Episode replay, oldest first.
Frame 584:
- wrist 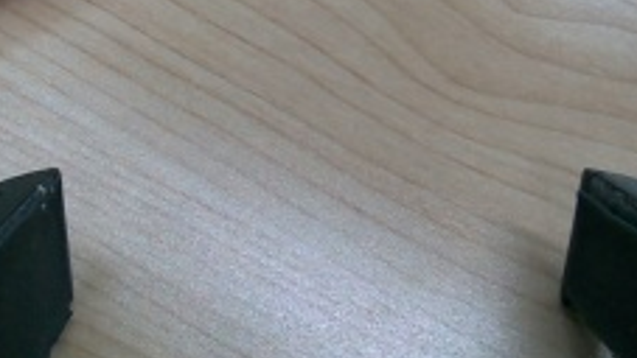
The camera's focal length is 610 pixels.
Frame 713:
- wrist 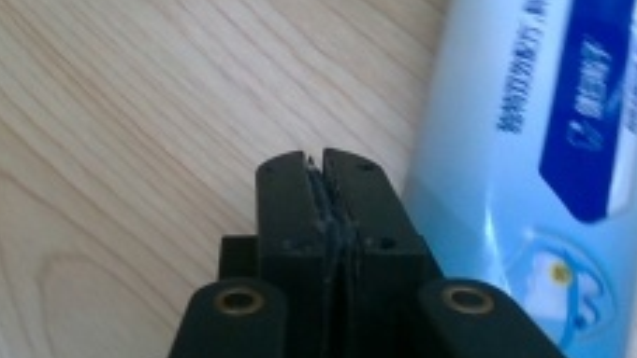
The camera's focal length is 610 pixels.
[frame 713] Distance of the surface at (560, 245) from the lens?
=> 108 millimeters
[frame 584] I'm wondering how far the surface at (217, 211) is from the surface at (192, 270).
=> 12 millimeters
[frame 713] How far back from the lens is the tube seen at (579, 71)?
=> 110 millimeters
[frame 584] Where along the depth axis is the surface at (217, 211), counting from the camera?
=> 109 millimeters
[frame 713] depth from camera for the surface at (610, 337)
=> 106 millimeters
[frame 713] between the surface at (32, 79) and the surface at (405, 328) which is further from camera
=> The surface at (32, 79)
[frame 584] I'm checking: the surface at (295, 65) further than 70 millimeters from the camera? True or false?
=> True
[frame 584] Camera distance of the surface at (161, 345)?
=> 97 millimeters
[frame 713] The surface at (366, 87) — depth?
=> 136 millimeters
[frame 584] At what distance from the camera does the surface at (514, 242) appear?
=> 110 millimeters
